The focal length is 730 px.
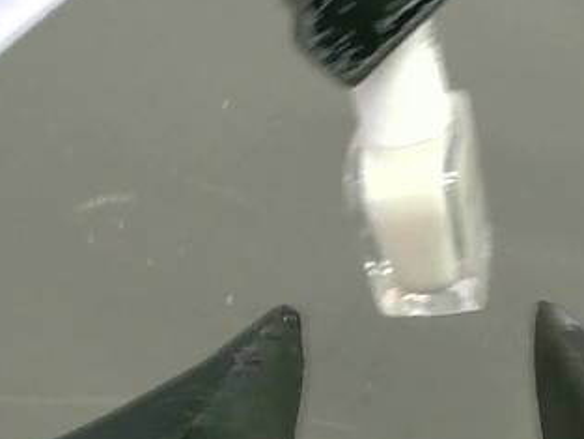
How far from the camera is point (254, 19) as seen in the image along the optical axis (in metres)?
0.660

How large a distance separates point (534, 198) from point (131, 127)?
1.019 ft

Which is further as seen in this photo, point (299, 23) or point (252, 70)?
point (252, 70)

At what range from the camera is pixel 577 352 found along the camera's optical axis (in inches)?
4.40

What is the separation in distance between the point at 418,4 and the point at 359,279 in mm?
355

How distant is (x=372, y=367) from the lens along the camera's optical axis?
0.411m

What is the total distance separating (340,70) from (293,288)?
0.351 m

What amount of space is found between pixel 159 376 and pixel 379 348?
127 mm

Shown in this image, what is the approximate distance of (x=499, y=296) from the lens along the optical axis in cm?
42.6

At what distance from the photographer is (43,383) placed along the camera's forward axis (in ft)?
1.457

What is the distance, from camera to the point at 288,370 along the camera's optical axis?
141mm

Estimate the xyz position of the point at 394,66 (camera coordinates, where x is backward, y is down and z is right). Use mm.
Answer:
(-115, -24, 16)

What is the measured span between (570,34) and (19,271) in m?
0.452

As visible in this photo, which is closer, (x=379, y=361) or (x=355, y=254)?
(x=379, y=361)

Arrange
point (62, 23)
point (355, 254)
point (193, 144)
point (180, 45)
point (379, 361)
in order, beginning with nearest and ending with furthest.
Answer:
point (379, 361), point (355, 254), point (193, 144), point (180, 45), point (62, 23)

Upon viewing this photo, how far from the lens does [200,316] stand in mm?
457

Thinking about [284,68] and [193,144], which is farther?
[284,68]

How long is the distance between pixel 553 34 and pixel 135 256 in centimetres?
37.3

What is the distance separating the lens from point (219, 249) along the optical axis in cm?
48.9

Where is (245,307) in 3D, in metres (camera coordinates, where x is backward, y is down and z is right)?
(-0.455, 0.054, -0.027)

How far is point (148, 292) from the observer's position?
476 millimetres

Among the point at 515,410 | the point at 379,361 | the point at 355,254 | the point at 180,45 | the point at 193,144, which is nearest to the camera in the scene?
the point at 515,410

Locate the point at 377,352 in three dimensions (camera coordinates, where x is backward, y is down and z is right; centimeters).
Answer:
(-41.7, 7.6, 5.0)
